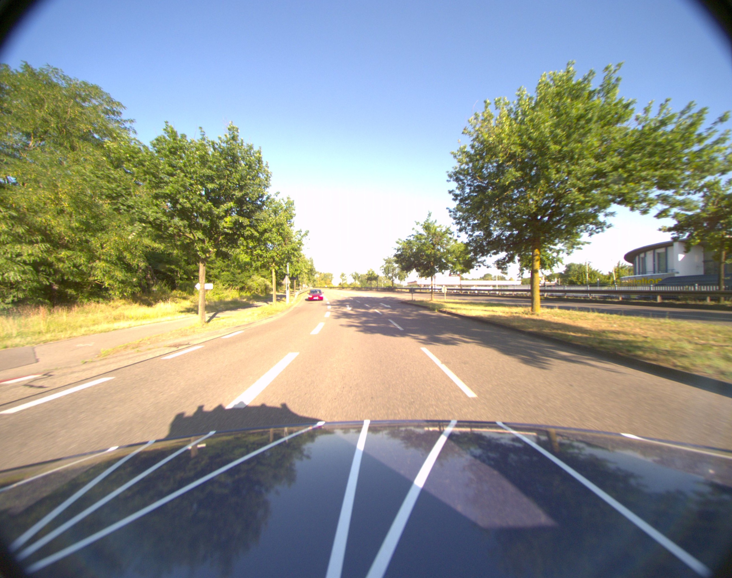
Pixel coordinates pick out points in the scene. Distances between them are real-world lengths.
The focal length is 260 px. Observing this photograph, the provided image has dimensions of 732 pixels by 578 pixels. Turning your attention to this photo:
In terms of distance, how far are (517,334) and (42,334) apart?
16.8 meters

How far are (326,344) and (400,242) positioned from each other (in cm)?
1920

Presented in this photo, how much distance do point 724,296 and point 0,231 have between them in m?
32.1

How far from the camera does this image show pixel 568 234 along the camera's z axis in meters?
8.57

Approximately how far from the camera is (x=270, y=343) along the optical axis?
28.3 feet

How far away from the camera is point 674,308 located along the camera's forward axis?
13.5m

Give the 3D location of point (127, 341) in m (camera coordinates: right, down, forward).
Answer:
(-8.74, 1.80, 9.37)

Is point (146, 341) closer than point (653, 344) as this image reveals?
No

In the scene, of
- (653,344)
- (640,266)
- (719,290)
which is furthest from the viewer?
(640,266)

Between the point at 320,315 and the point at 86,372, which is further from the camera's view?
the point at 320,315

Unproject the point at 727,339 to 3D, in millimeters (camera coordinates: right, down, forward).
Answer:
(8710, 1155, 6216)

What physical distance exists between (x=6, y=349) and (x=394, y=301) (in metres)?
24.0

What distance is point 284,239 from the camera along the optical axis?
20869 millimetres

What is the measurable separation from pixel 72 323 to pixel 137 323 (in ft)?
7.06

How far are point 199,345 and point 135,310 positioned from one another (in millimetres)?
10919

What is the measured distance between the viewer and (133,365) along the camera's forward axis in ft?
21.8

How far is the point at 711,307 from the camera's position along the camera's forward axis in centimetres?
1227

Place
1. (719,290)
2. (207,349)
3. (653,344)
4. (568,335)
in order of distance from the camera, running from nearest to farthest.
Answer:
(653,344)
(568,335)
(207,349)
(719,290)

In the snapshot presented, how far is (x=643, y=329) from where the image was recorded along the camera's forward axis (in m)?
7.84

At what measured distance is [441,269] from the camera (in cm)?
2093

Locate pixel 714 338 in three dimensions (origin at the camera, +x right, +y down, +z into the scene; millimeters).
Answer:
(8658, 1164, 6420)

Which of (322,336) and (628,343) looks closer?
(628,343)

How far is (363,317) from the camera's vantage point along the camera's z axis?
15.0 meters
